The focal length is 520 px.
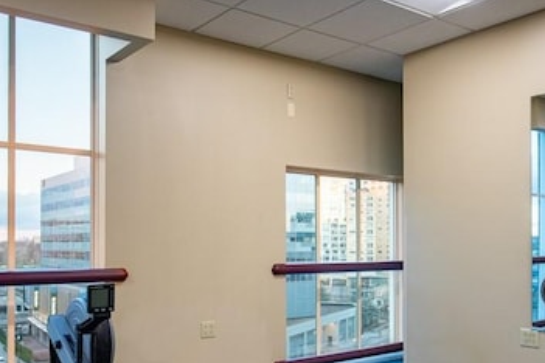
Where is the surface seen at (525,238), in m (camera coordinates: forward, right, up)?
(4.45, 1.97, -0.47)

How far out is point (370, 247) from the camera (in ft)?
19.8

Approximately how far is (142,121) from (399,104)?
3.29 meters

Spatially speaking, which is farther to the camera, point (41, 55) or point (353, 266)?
point (353, 266)

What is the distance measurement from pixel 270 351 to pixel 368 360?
4.98 ft

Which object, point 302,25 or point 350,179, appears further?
point 350,179

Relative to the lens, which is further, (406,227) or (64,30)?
(406,227)

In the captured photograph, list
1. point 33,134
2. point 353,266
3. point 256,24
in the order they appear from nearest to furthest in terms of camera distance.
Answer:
point 33,134
point 256,24
point 353,266

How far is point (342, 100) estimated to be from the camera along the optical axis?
5.75 m

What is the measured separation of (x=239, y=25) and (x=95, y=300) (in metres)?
2.77

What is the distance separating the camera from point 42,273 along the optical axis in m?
3.44

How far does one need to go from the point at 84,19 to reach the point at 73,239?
1.62m

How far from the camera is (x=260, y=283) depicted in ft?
15.7

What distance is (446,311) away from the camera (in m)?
4.86

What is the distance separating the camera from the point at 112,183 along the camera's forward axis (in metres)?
3.98

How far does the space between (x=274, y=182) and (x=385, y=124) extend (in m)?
1.77

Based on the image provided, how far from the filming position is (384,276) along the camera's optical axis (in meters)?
6.16

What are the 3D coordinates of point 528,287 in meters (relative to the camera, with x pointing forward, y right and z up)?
(4.40, 1.99, -0.86)

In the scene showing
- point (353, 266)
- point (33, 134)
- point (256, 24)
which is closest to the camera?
point (33, 134)

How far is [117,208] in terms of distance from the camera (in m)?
3.97

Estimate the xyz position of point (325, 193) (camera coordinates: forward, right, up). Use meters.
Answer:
(5.69, 0.53, -0.14)

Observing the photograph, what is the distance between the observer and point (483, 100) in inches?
190

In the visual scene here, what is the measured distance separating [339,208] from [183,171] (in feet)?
6.73
